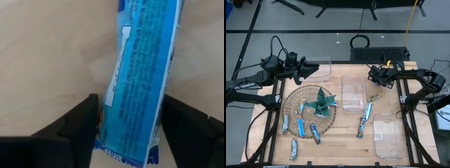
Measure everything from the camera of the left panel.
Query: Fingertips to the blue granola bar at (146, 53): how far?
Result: 3.6 cm from the fingertips.
